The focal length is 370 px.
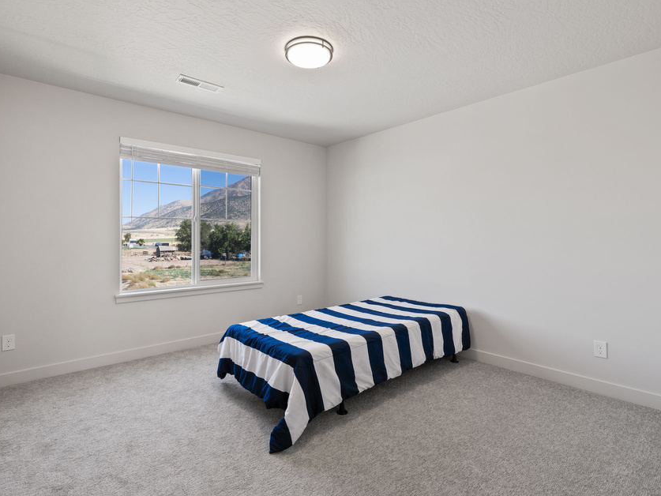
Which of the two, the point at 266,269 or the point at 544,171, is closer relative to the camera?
the point at 544,171

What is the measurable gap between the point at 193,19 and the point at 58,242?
226 cm

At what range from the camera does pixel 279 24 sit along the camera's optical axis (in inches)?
87.5

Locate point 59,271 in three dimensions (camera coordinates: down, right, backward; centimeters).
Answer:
(20, -235, -320)

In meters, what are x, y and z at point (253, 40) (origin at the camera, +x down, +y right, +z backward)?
(-1.37, -0.51, -2.41)

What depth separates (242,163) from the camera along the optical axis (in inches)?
172

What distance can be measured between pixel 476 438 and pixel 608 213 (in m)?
1.94

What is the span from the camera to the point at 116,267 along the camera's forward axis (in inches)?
138

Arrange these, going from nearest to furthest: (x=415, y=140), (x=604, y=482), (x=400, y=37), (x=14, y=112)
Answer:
1. (x=604, y=482)
2. (x=400, y=37)
3. (x=14, y=112)
4. (x=415, y=140)

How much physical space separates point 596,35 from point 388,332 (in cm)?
246

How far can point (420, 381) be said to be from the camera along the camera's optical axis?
10.1ft

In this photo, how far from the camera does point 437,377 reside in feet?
10.4

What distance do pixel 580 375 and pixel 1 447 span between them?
3.93 meters

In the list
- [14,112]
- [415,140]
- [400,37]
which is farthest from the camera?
[415,140]

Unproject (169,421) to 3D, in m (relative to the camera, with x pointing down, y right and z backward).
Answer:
(1.13, -1.06, -2.43)

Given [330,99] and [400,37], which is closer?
[400,37]

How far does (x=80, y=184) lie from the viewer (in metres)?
3.30

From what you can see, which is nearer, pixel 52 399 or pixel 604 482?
pixel 604 482

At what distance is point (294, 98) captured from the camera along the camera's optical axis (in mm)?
3380

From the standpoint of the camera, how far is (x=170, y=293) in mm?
3855

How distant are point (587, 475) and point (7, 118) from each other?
15.0 ft

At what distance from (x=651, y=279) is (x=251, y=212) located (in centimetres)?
386

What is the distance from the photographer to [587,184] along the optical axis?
112 inches
